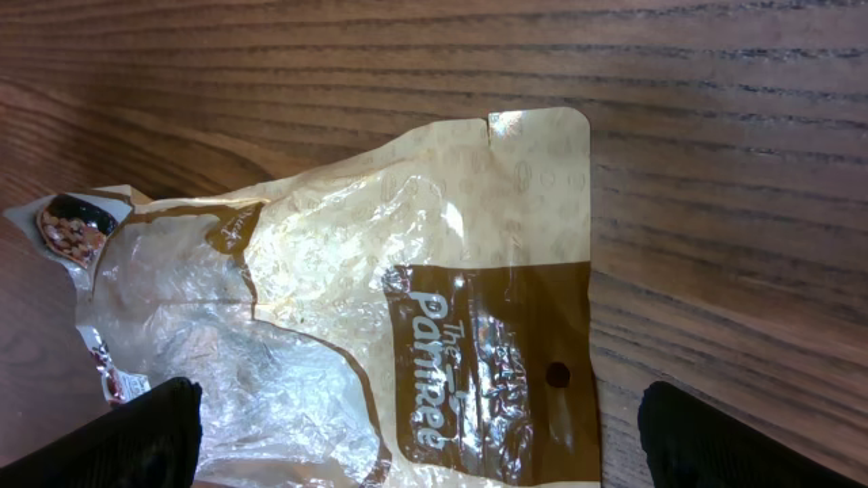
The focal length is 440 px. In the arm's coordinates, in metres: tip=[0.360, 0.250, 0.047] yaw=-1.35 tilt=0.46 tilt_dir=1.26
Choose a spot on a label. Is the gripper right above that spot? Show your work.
Label: at (495, 393)
Where the gripper would land: (484, 333)
Offset right in the image ≈ 0.004 m
Offset up in the image ≈ -0.019 m
Image right, in the arm's axes = (cos(yaw), sin(yaw)) = (cos(-1.35), sin(-1.35)) = (0.219, -0.976)
Image up, in the arm's axes = (-sin(yaw), cos(yaw)) = (0.976, 0.219)
Move = offset right × image right + offset up × image up = 0.004 × (0.219, -0.976) + (-0.019) × (0.976, 0.219) = (-0.018, -0.008) m
Goal = tip + move = (0.360, 0.250) + (-0.018, -0.008) = (0.342, 0.242) m
Length of the move = √((-0.018)² + (-0.008)²) = 0.01970 m
Lined up (within 0.02 m)? 0.01970 < 0.02, so yes
